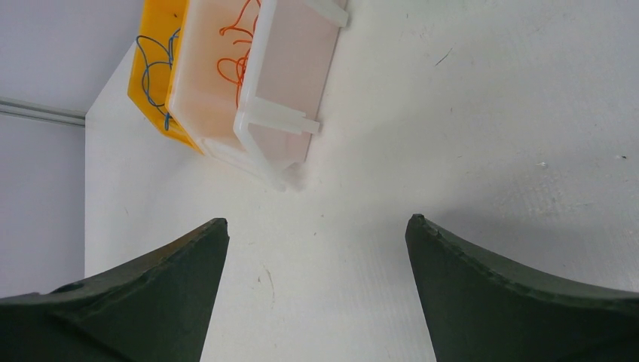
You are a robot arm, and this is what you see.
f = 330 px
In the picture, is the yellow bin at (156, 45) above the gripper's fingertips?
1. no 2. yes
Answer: 2
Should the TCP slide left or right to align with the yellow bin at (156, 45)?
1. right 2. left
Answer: 2
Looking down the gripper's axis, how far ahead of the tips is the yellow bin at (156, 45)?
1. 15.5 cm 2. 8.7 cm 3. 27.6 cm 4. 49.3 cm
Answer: 3
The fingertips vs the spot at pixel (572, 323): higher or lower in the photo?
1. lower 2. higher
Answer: 2
